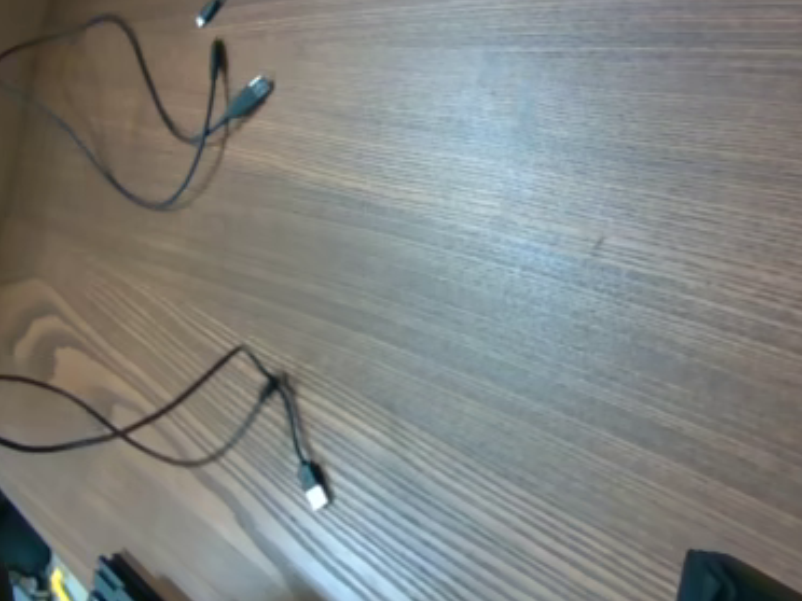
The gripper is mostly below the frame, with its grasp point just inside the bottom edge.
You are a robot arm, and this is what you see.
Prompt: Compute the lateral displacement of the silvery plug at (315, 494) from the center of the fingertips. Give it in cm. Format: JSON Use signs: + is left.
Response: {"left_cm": 2.8}

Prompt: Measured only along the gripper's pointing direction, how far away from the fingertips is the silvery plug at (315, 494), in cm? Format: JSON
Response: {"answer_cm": 30.7}

